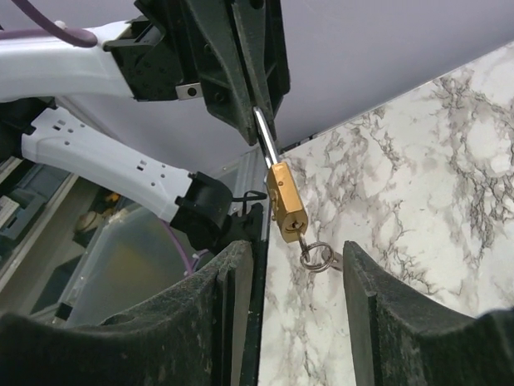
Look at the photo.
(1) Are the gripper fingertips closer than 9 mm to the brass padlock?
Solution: No
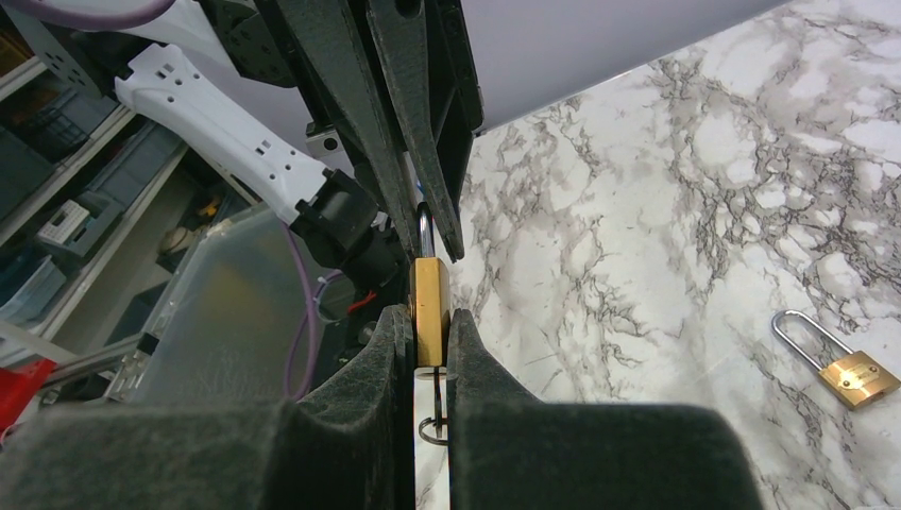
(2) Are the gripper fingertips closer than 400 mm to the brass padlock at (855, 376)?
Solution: Yes
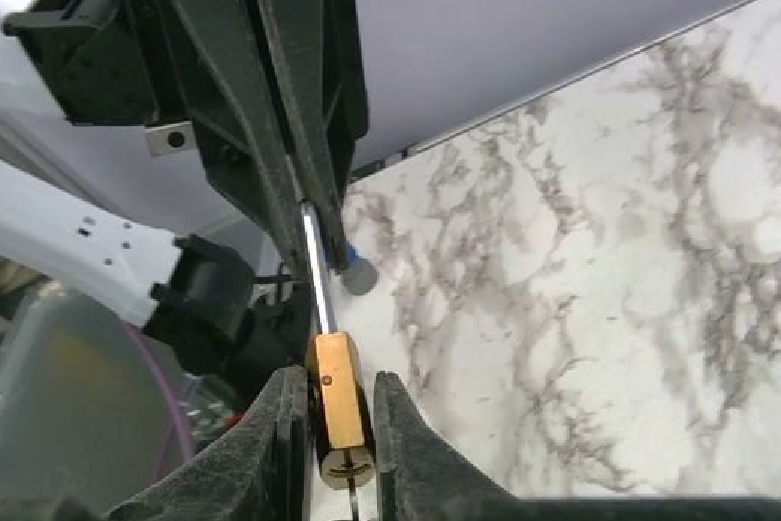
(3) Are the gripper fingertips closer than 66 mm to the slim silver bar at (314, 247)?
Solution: Yes
